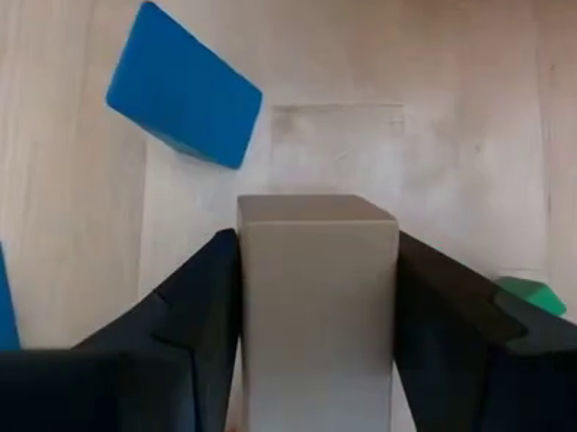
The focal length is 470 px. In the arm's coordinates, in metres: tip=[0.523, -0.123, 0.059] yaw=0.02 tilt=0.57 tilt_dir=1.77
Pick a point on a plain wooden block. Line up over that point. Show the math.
Plain wooden block: pixel (317, 288)
Spot straight below the gripper: (307, 249)
Offset right in the image: about 0.003 m
Offset up in the image: about -0.008 m
Image right, in the arm's axes = (cos(yaw), sin(yaw)) = (cos(0.02), sin(0.02)) = (1.000, 0.020)
Image up, in the arm's axes = (-sin(yaw), cos(yaw)) = (-0.020, 1.000)
Move = offset right * image right + offset up * image up = 0.003 * (1.000, 0.020) + (-0.008) * (-0.020, 1.000) = (0.003, -0.008) m
Goal = tip + move = (0.523, -0.123) + (0.003, -0.008) = (0.526, -0.131) m
Distance to move = sqrt(0.003^2 + (-0.008)^2) = 0.009 m
Lined up before the move (within 0.02 m)? 0.009 < 0.02, so yes
